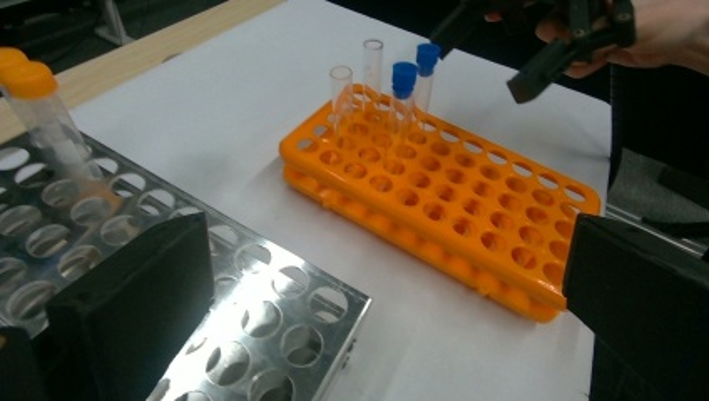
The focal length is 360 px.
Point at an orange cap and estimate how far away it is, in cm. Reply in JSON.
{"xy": [27, 79], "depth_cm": 18.2}
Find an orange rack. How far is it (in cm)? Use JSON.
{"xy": [465, 204], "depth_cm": 27.8}
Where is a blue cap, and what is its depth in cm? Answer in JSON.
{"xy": [428, 50], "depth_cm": 25.9}
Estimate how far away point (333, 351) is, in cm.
16.9
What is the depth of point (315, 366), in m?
0.163
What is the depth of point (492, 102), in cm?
44.8
